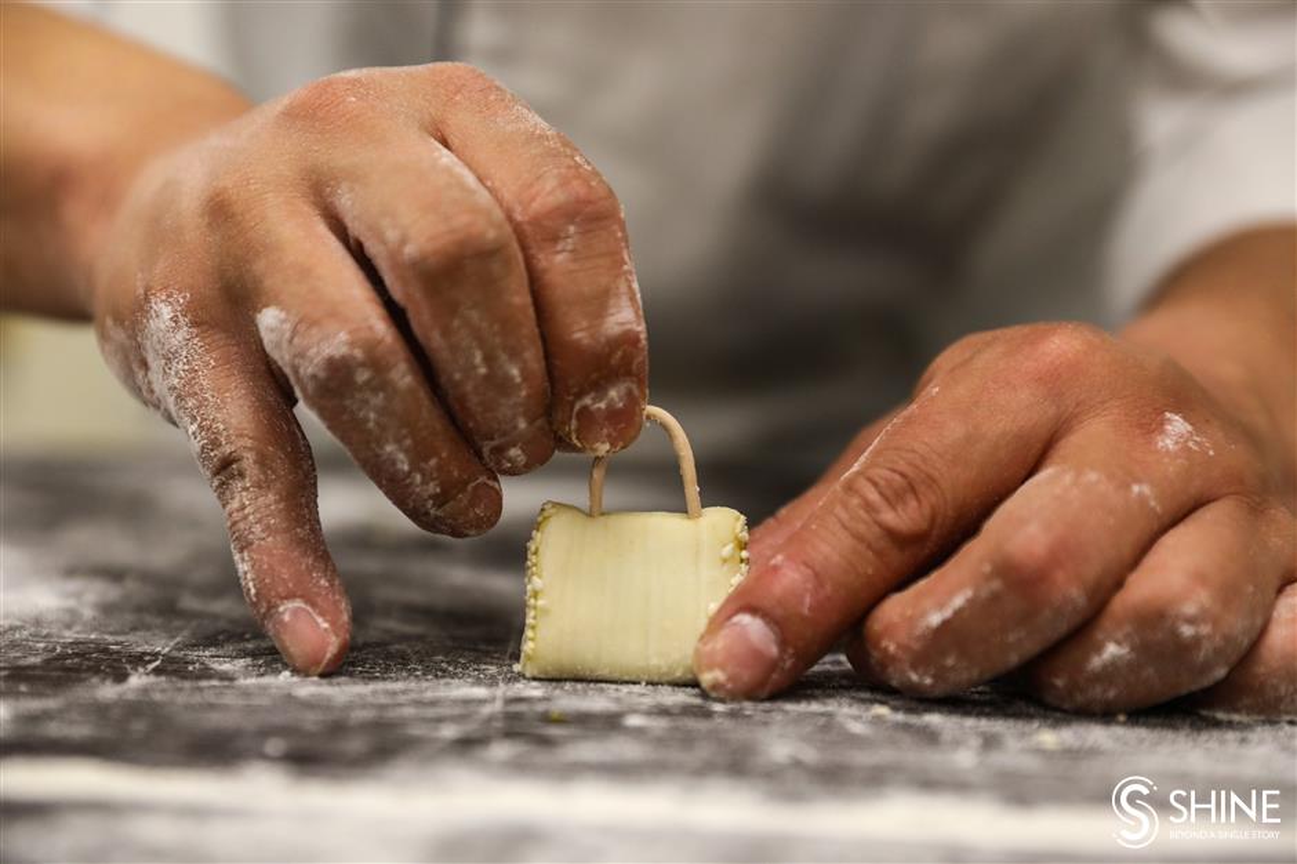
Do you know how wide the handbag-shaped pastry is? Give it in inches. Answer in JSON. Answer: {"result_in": 1.4}
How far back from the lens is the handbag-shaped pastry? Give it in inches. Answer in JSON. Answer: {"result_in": 11.6}
